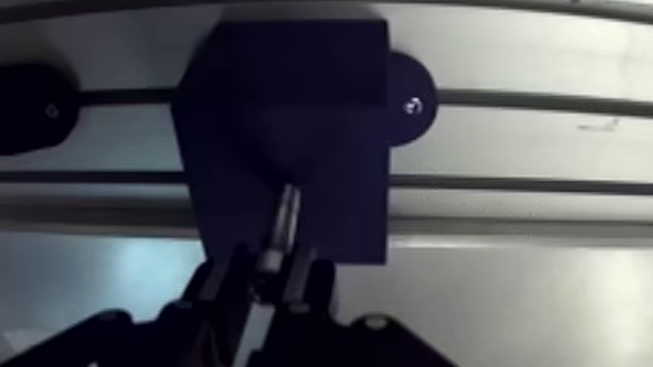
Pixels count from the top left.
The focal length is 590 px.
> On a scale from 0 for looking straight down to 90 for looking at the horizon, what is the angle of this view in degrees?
36 deg.
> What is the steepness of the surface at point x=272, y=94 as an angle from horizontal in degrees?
84 deg.
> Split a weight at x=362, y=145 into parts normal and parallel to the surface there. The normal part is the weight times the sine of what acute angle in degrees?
88 deg.
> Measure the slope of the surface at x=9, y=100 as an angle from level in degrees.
21 deg.
